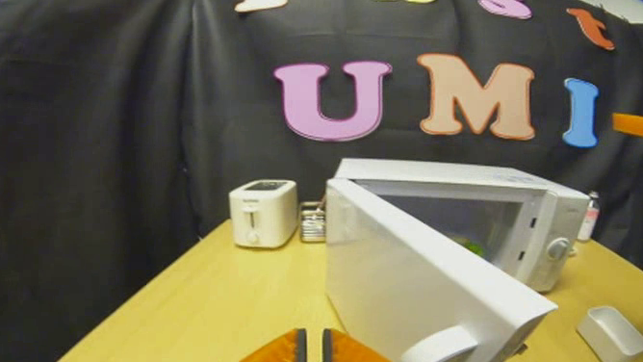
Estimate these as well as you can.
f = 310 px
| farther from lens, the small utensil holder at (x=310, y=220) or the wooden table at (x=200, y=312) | the small utensil holder |
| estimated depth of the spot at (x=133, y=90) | 68.6 cm |
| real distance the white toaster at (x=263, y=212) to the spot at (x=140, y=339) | 40.8 cm |
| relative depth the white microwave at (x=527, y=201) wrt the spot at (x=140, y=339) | 7.1 cm |
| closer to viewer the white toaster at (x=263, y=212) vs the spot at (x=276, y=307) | the spot at (x=276, y=307) |
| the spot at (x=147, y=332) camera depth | 36.8 cm |
